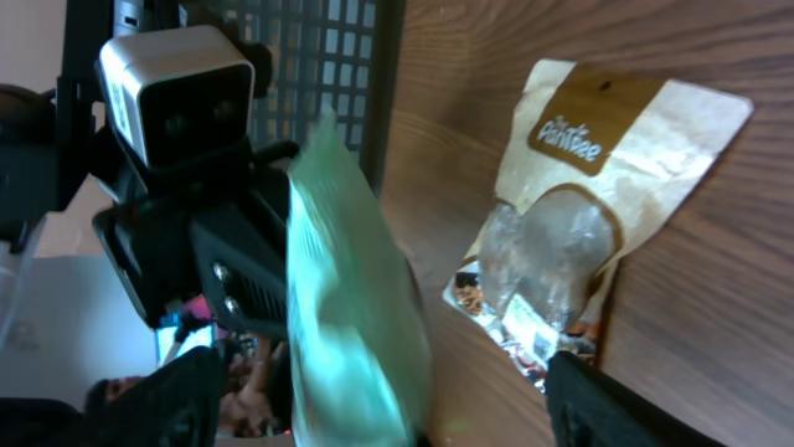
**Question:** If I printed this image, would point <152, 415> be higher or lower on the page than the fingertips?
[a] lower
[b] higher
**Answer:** [a]

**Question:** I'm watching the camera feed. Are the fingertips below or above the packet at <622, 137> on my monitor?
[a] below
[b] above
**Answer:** [a]

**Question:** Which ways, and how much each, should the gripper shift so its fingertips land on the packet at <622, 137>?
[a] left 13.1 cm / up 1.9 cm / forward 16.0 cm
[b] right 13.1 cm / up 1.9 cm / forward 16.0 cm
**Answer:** [b]

